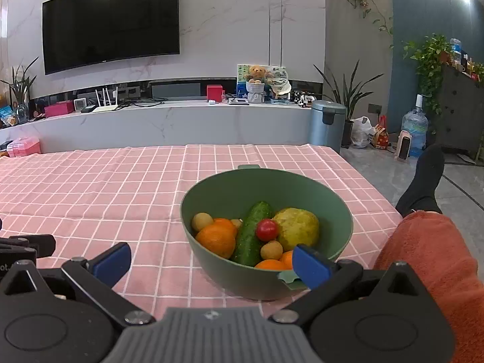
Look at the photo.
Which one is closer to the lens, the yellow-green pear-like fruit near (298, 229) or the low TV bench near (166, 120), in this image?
The yellow-green pear-like fruit
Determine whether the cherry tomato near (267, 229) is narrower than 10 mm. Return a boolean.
False
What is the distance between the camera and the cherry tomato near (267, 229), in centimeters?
28.1 cm
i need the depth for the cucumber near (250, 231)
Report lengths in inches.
11.8 in
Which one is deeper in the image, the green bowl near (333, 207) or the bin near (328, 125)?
The bin
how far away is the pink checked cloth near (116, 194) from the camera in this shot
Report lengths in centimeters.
46.3 cm
